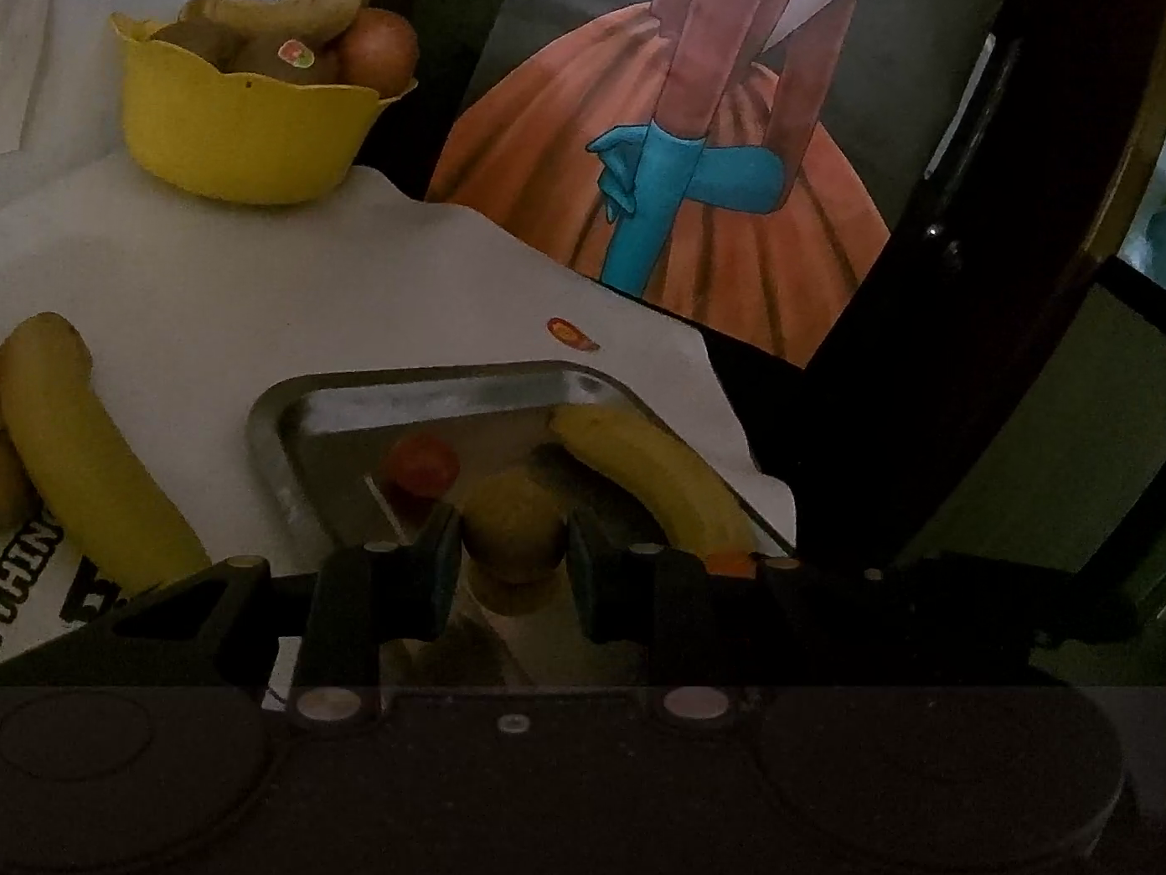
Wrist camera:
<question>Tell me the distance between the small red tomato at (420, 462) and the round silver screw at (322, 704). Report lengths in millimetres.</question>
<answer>Roughly 175 millimetres.</answer>
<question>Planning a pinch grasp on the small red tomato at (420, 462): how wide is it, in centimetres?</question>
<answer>Roughly 2.7 centimetres.</answer>
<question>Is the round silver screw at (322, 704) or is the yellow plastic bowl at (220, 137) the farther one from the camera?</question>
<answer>The yellow plastic bowl.</answer>
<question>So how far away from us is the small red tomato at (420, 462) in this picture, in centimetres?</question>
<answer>Roughly 23.2 centimetres.</answer>
